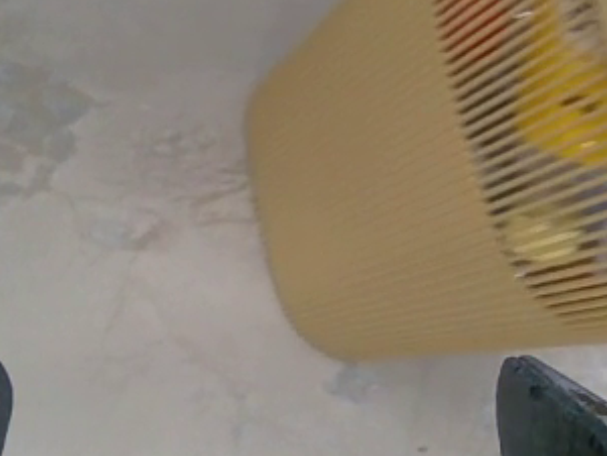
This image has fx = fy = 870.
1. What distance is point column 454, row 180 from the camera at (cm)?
36.4 cm
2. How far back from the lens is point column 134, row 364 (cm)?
46.8 cm
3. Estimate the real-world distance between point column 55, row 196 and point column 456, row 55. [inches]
9.2 in
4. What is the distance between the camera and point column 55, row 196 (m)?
0.469 m
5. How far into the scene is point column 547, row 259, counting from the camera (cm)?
34.4 cm
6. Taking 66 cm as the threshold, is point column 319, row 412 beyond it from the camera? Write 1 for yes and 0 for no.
0
